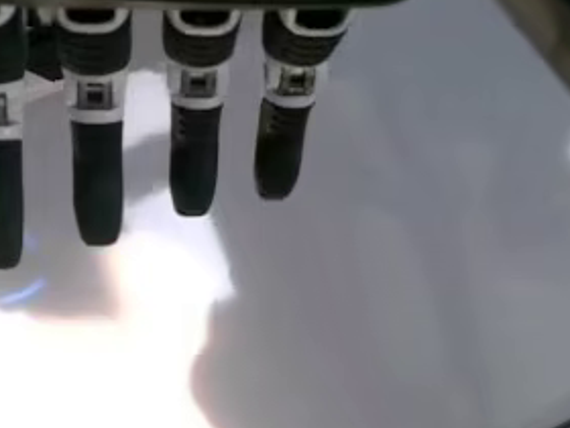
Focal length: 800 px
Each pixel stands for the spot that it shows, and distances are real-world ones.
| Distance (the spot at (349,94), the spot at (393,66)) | 1.7 in |
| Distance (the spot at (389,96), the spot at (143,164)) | 7.7 in |
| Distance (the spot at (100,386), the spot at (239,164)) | 7.9 in |
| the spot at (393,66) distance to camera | 23.9 in |
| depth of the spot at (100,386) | 23.2 in |
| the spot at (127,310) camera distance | 23.0 in |
